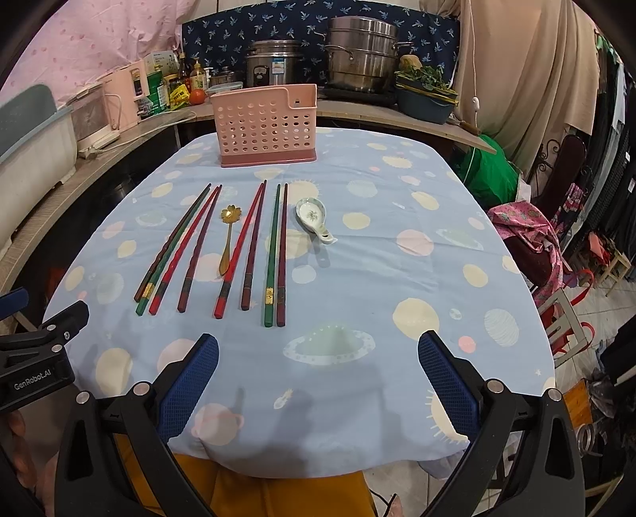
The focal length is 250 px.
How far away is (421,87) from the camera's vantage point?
23.38 inches

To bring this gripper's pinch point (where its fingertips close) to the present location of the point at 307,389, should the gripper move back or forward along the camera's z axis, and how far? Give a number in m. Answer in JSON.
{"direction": "forward", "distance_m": 0.044}

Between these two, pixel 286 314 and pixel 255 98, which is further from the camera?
pixel 255 98

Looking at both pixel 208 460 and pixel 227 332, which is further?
pixel 227 332

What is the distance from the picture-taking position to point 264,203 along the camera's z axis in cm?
33.6

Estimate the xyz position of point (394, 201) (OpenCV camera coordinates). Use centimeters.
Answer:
(11.2, -9.9, 34.8)

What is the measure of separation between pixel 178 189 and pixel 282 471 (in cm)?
43.5

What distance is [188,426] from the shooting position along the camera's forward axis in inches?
5.57

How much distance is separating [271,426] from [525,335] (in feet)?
0.910

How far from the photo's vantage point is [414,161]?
0.472 metres

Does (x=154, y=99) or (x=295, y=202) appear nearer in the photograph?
(x=295, y=202)

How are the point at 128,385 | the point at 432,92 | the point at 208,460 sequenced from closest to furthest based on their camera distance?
the point at 208,460 → the point at 128,385 → the point at 432,92

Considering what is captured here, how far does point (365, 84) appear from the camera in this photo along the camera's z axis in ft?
2.374

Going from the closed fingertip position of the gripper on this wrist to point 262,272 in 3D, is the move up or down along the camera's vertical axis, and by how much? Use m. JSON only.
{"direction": "up", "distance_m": 0.031}

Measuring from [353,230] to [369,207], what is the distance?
0.190ft

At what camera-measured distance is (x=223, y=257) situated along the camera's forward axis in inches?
10.33

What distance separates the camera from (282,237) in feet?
0.936

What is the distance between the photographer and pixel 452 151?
0.826 metres

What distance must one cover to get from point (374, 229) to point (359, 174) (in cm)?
14.9

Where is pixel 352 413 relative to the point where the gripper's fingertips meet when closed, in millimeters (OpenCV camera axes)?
(24, 74, 32)

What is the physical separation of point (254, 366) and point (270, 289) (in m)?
0.076

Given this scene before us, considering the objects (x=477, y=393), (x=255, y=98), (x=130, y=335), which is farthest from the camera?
(x=255, y=98)

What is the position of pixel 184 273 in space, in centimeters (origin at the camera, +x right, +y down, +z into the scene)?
(-15.2, 0.7, 24.7)

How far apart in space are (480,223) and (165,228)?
48.5 centimetres

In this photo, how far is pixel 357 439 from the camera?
0.481 ft

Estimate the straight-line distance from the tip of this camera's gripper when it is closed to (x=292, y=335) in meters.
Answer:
0.084

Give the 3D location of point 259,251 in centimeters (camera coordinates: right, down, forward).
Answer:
(-6.8, -1.8, 27.3)
